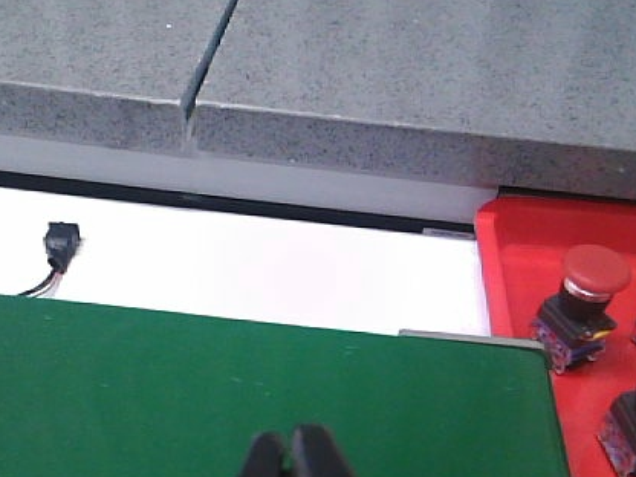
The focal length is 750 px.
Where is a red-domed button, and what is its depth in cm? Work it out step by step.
Location: (598, 271)
Edges: (564, 270), (629, 270)
Size in the image = 629 - 564 = 65 px
Real size ≈ 3.5 cm
Distance from the camera = focal length · real size / size in the image = 750 · 3.5 / 65 = 40.4 cm
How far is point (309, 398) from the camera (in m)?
0.360
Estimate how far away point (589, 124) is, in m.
0.508
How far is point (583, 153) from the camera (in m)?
0.494
